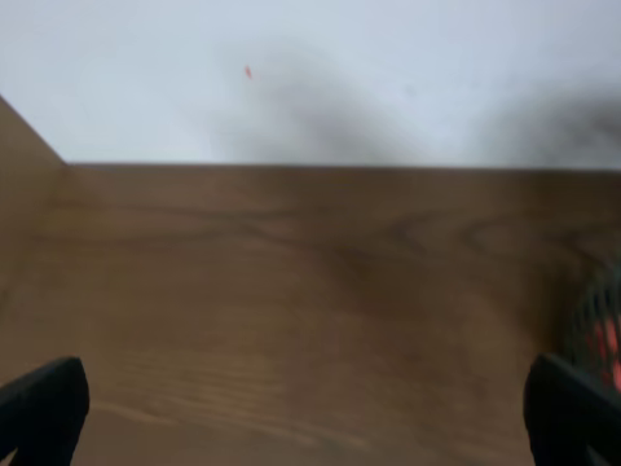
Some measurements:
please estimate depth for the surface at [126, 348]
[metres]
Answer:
0.51 m
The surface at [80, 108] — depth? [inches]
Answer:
22 in
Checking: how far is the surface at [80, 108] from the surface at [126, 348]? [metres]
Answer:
0.33 m
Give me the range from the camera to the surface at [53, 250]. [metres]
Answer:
0.59 m
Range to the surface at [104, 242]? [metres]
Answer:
0.59 m
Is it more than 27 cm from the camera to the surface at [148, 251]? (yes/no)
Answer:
Yes
